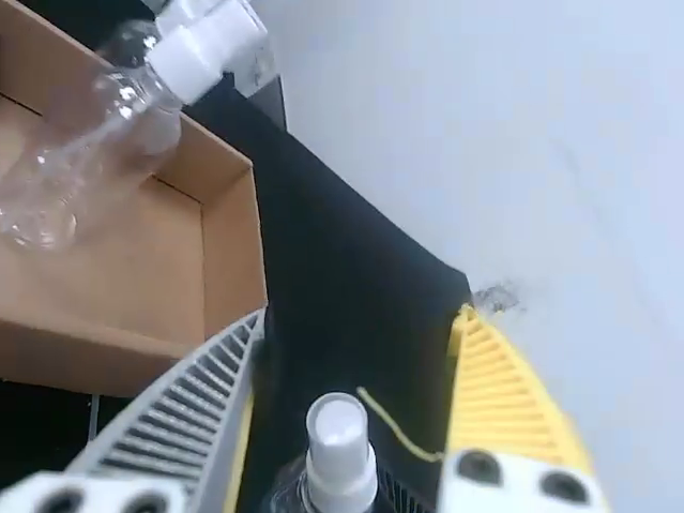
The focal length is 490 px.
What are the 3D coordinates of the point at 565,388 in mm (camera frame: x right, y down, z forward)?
(313, 184, 696)

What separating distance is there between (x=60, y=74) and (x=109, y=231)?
85 millimetres

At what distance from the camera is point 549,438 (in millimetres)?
84

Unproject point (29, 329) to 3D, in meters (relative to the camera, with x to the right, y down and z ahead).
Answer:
(-0.108, 0.025, 0.166)

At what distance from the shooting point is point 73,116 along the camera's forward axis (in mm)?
201

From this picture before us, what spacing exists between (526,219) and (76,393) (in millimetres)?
715

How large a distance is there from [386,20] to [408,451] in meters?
0.984

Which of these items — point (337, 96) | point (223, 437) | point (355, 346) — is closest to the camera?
point (223, 437)

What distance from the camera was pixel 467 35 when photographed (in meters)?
0.949

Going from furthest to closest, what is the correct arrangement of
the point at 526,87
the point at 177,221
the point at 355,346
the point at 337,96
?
the point at 337,96 → the point at 526,87 → the point at 355,346 → the point at 177,221

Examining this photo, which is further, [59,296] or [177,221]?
[177,221]

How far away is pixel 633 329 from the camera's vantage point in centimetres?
65.8

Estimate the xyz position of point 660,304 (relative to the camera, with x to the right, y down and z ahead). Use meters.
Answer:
(0.413, 0.062, 0.644)

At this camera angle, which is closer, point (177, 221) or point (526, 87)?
point (177, 221)

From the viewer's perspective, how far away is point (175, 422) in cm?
8.8

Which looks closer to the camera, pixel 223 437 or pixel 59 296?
pixel 223 437

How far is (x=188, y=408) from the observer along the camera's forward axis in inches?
3.62

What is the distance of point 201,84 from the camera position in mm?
184

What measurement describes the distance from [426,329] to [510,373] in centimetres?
48.6

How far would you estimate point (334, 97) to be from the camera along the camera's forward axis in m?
1.166

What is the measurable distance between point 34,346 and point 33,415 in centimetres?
4.3

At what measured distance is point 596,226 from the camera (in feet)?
2.339

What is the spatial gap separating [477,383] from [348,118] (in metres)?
1.075
